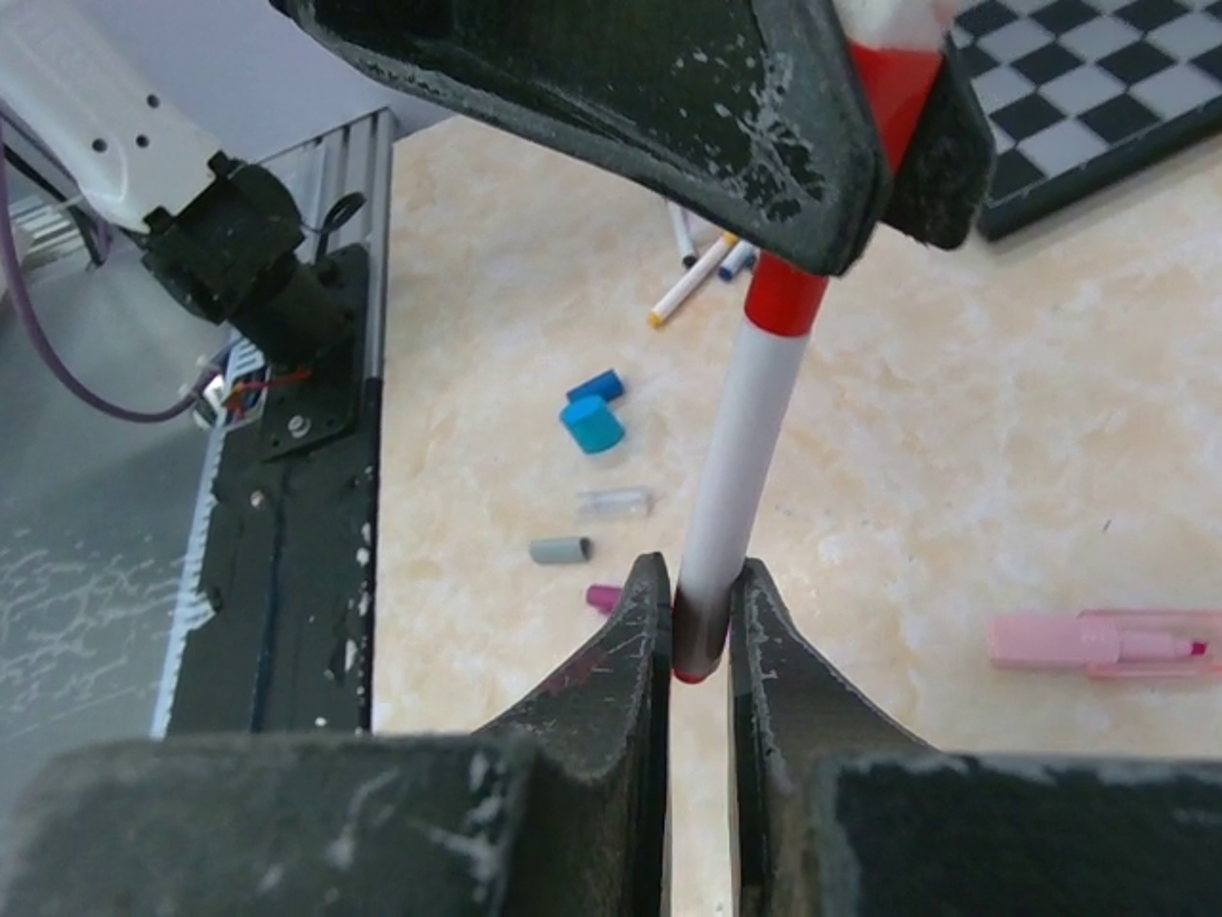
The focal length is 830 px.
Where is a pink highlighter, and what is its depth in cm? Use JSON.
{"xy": [1119, 644], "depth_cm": 32.2}
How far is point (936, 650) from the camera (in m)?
0.350
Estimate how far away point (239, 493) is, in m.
0.522
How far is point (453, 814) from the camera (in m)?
0.032
